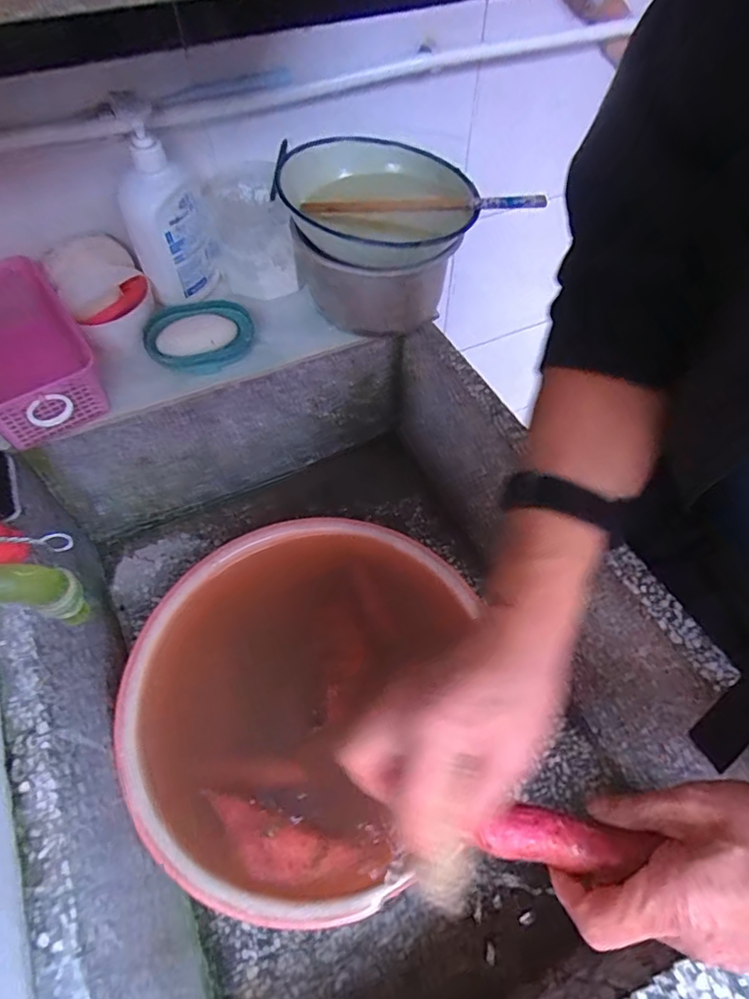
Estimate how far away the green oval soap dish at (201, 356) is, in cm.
57.4
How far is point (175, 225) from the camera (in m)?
0.537
